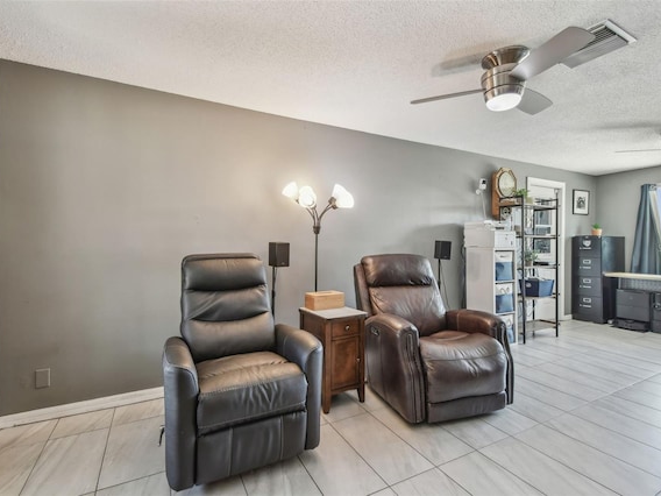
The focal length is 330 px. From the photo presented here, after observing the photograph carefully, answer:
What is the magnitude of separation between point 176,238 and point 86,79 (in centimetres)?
128

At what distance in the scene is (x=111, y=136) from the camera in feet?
7.93

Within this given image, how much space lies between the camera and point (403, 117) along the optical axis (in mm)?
3060

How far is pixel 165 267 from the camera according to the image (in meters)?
2.59

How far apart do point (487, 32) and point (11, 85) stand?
3004 mm

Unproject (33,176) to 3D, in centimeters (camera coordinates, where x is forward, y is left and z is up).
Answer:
(220, 203, 49)

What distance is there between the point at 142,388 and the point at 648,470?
3.25m

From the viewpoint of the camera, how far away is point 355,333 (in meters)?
2.49

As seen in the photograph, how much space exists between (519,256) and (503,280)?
559 millimetres

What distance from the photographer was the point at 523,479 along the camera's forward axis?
1689 mm

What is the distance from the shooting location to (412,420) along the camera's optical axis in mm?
2131

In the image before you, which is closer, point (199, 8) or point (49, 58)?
point (199, 8)

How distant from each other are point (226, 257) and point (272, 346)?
70cm

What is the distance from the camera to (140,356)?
8.21 ft

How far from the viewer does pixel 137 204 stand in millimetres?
2494

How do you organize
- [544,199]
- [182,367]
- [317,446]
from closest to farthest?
1. [182,367]
2. [317,446]
3. [544,199]

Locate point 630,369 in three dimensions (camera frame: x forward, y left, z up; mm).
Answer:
(3216, -2922, -1185)

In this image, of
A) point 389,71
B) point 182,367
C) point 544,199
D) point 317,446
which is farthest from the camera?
point 544,199

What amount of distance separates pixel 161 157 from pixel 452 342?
261 cm

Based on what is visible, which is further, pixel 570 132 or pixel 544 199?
pixel 544 199

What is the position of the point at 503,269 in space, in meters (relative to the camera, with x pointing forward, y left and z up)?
(3.88, -2.04, -0.25)

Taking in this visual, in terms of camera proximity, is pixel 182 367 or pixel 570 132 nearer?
pixel 182 367

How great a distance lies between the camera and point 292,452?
1732 millimetres
